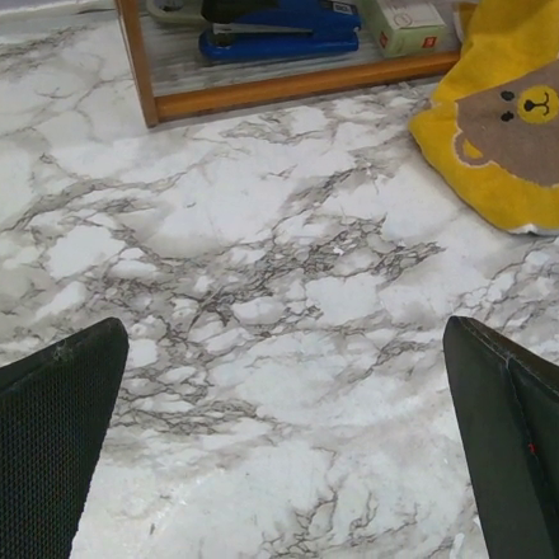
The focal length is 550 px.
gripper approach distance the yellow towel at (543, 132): 326 millimetres
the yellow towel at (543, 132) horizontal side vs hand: right
